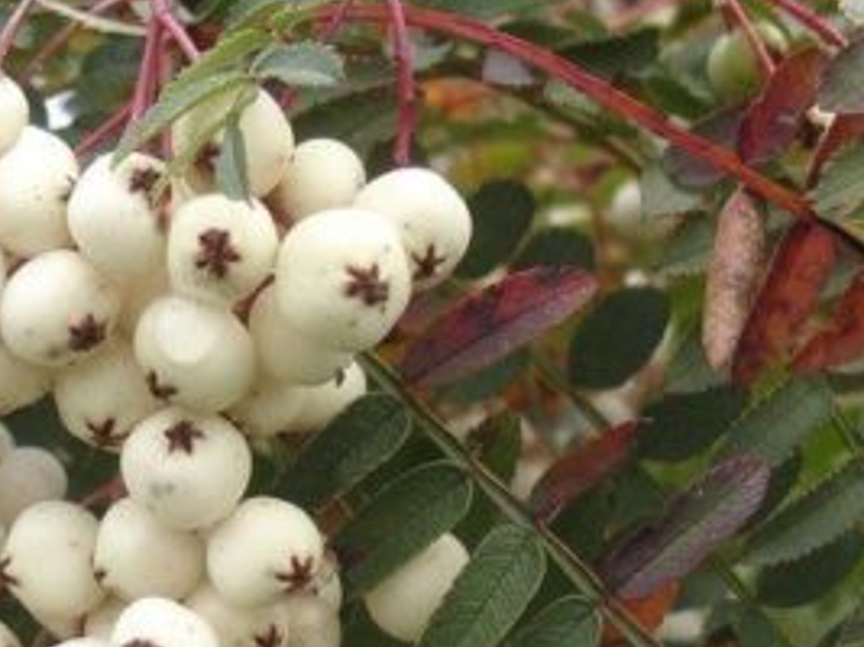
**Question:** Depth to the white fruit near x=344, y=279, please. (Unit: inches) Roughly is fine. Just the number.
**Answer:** 10

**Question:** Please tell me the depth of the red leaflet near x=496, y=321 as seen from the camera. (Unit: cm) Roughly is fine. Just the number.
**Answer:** 27

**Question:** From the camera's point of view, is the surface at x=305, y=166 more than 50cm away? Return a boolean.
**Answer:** False

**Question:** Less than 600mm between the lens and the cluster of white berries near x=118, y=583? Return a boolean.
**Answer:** True

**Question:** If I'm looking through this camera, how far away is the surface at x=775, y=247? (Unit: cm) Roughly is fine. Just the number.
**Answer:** 27

